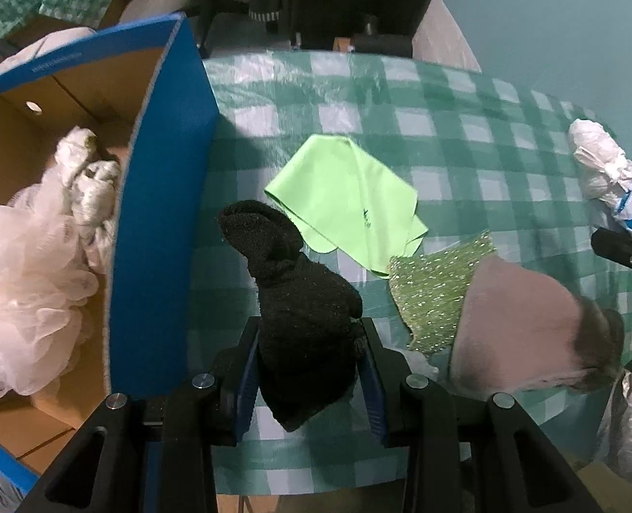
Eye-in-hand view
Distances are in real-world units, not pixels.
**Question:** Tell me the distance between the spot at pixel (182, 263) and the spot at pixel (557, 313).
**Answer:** 285 millimeters.

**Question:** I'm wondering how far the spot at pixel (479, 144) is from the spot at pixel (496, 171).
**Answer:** 30 millimeters.

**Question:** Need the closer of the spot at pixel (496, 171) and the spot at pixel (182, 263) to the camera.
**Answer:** The spot at pixel (182, 263).

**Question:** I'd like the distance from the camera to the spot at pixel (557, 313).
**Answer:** 178 millimeters.

